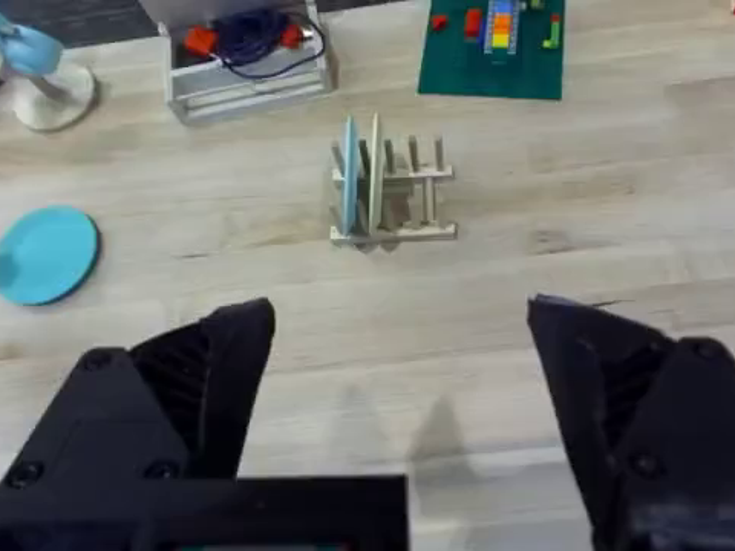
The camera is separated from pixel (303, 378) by 21.1 inches.
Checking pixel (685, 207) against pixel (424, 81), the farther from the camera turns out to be pixel (424, 81).
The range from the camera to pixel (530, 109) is 23.9 inches.
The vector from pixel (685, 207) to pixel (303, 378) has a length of 16.2 inches.
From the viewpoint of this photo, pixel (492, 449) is 19.2 inches away.
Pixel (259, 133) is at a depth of 25.5 inches.
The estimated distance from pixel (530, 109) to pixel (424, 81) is 4.9 inches.
